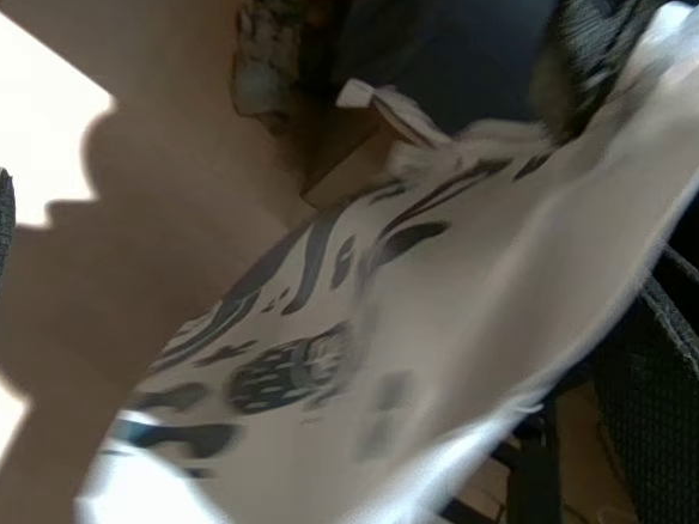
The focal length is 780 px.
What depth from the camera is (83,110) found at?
297mm

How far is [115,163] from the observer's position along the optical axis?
0.965ft

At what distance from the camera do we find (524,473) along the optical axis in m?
0.598

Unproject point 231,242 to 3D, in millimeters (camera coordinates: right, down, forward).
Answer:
(-50, -8, 319)

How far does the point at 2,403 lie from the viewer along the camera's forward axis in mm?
217

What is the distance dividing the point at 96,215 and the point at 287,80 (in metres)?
1.446

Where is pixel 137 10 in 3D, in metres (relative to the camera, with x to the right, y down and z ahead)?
(-0.441, -0.525, 1.537)

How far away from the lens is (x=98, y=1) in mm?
1473

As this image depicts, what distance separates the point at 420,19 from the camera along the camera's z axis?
1157 millimetres

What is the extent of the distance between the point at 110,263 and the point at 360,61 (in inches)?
42.41

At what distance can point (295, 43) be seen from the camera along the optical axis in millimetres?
1712

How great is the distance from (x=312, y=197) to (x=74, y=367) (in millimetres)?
1355

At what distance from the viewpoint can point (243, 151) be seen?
5.103ft

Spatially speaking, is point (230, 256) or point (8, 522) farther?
point (230, 256)

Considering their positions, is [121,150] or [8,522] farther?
[121,150]

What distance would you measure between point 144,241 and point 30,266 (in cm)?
4.9
